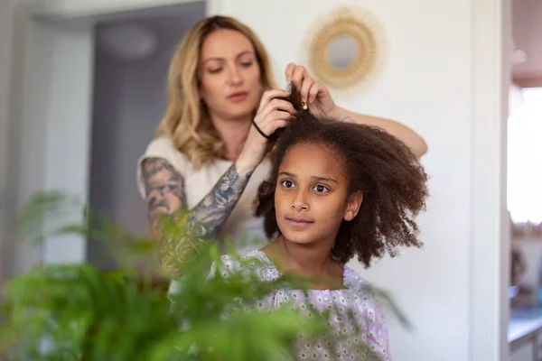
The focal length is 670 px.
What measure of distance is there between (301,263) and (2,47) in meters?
1.55

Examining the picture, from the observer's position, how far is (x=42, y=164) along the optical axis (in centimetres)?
243

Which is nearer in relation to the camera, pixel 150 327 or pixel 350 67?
pixel 150 327

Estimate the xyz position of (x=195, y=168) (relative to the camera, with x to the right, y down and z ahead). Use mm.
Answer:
(-177, -29, 1577)

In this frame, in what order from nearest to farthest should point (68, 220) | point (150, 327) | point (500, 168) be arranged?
point (150, 327), point (500, 168), point (68, 220)

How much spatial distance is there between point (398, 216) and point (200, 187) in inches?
19.4

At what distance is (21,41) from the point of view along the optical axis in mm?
2348

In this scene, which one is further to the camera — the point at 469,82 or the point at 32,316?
the point at 469,82

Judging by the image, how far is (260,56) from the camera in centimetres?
164

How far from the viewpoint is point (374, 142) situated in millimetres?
1271

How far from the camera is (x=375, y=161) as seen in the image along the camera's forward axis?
125 centimetres

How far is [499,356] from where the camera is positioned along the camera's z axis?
5.03ft

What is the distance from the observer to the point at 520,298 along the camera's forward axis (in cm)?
215

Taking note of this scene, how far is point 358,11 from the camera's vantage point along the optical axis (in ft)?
5.57

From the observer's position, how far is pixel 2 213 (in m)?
2.32

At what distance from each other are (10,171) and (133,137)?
0.85 m

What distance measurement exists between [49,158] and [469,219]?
155cm

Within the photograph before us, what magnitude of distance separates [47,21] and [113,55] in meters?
0.75

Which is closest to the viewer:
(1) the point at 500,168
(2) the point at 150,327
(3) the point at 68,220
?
(2) the point at 150,327

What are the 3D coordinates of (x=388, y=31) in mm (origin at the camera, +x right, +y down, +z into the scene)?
(290, -368, 1659)

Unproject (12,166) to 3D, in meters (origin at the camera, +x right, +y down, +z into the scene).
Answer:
(-0.90, -0.05, 2.35)

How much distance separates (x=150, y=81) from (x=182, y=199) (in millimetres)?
1848

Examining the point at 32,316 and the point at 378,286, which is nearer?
the point at 32,316
